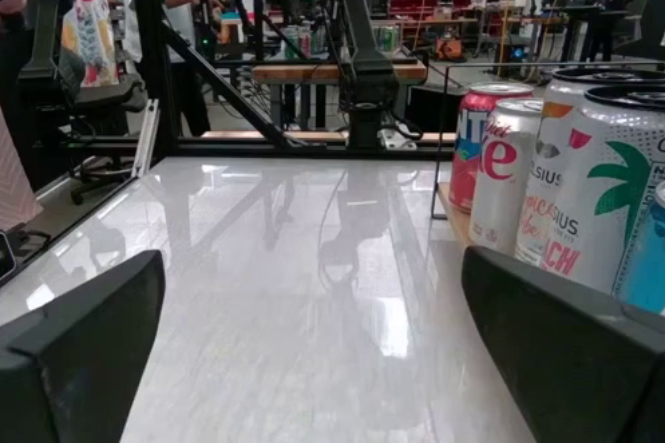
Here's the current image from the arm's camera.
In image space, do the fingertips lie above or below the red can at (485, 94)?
below
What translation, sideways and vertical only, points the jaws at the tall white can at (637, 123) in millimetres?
132 millimeters right, then 26 millimeters up
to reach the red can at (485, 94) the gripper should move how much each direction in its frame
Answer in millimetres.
185 millimeters right, then 9 millimeters up, then 311 millimeters forward
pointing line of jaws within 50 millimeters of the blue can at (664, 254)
no
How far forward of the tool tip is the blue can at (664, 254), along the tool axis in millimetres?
28 millimeters
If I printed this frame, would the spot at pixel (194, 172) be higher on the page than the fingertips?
yes
